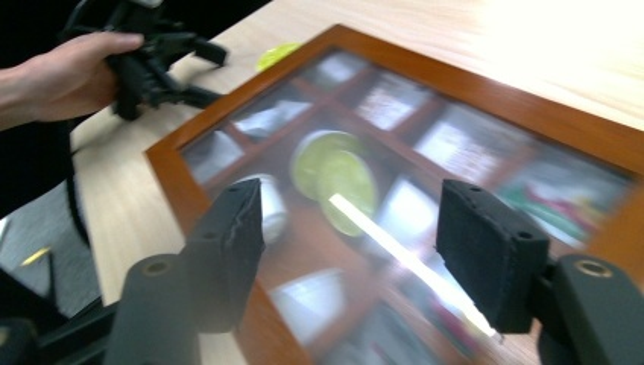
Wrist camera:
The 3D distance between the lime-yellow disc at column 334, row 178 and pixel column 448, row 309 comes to 9.4 cm.
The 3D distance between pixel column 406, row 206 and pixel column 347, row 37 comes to 17.5 cm.
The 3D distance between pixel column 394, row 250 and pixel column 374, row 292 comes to 2.3 cm.
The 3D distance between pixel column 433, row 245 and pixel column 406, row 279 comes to 2.1 cm.
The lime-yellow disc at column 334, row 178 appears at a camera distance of 19.9 cm.
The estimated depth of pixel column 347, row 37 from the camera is 28.1 cm.
